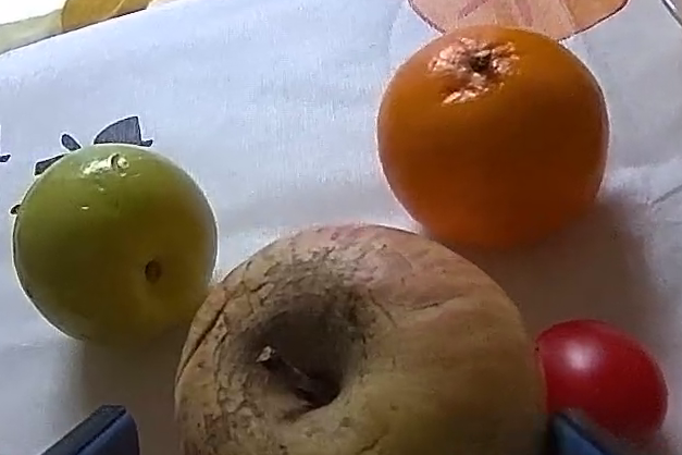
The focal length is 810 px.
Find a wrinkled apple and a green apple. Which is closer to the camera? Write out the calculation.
Wrinkled apple: at (358, 409), depth ~ 11.7 cm
Green apple: at (112, 242), depth ~ 19.7 cm
Comparison: 11.7 < 19.7
Closer: wrinkled apple
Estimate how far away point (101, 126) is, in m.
0.291
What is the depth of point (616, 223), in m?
0.213
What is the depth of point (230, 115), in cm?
27.8
